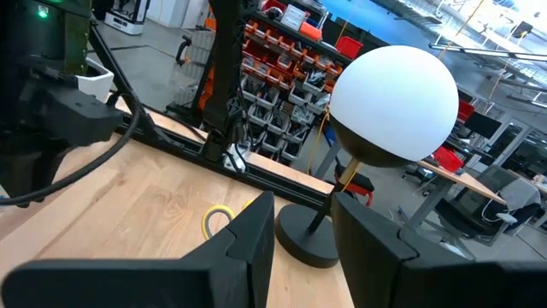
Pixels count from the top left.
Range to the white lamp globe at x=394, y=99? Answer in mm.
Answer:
~397 mm.
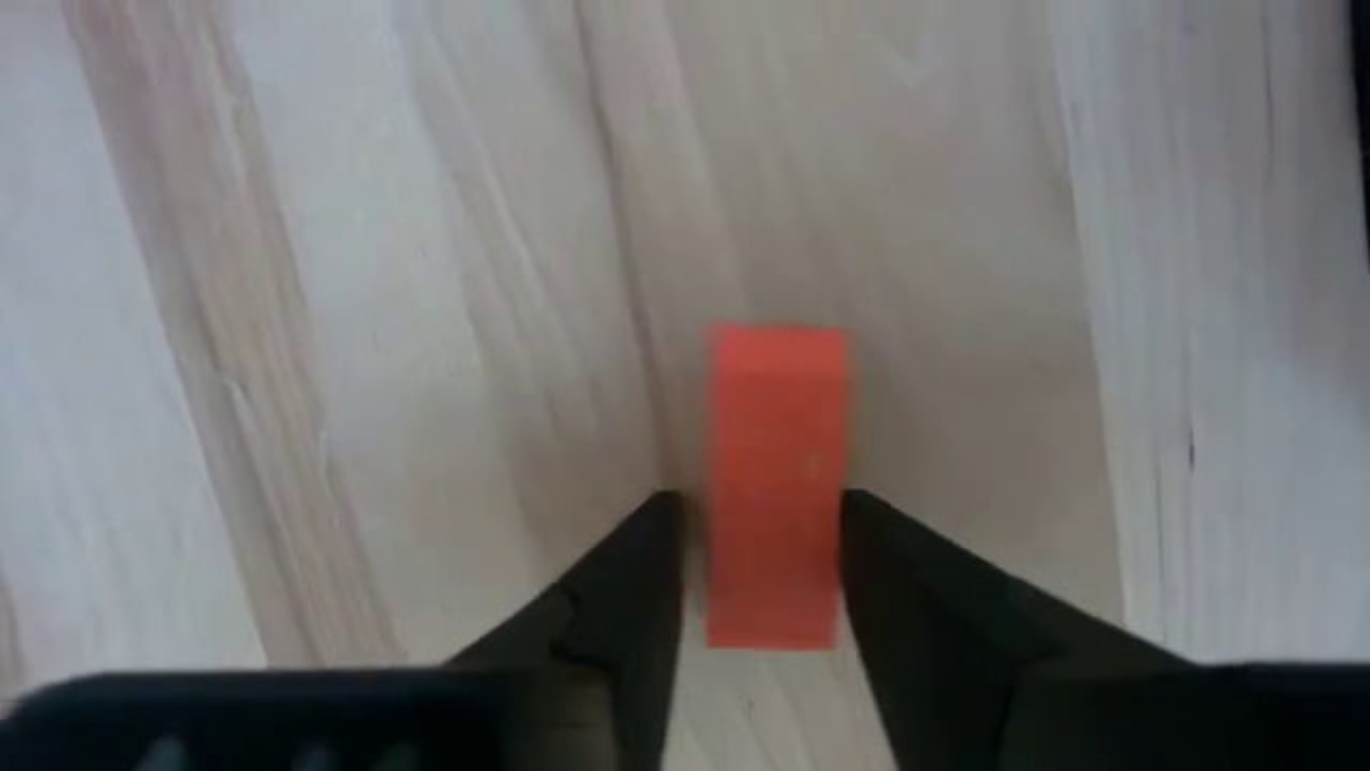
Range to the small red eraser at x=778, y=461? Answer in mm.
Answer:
~94 mm.
